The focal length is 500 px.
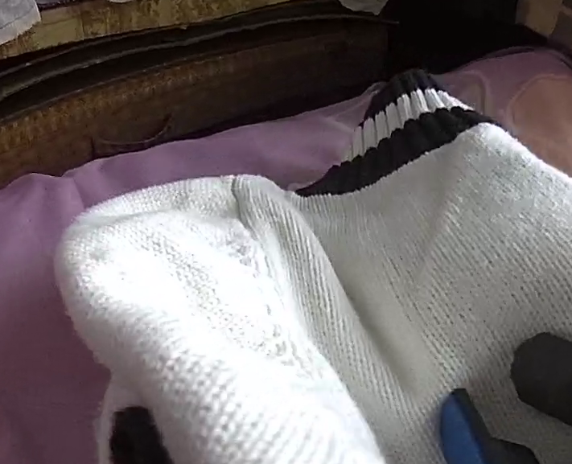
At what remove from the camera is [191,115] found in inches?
19.71

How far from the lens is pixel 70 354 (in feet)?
0.598

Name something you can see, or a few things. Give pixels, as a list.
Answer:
- white knit garment (328,297)

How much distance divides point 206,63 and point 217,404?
465 millimetres

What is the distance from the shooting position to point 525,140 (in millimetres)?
306

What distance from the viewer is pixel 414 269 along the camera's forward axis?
0.131 metres

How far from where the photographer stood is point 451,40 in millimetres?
595

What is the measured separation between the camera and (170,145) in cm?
29.9

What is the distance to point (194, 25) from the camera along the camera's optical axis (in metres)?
0.471

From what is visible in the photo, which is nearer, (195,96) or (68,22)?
(68,22)

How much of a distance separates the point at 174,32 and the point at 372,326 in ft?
1.411

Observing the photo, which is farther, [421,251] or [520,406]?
[421,251]

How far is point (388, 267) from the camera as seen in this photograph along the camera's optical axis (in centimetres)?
13.5

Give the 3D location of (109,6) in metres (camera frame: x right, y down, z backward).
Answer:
(-0.167, -0.214, -0.409)

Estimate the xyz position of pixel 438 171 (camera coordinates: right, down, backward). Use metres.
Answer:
(0.048, -0.020, -0.152)

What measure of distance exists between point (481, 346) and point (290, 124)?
9.23 inches

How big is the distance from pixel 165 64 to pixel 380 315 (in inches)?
16.46

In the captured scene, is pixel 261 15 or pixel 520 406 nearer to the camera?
pixel 520 406
